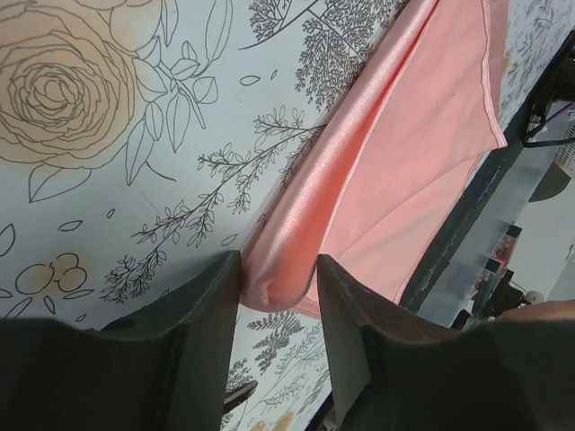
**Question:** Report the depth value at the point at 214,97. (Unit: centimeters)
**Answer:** 11.3 cm

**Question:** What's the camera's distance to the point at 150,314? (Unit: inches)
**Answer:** 3.2 in

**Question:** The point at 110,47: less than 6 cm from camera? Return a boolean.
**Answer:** false

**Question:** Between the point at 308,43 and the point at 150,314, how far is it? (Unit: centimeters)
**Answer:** 11.0 cm

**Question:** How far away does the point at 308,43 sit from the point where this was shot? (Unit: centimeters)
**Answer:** 13.2 cm

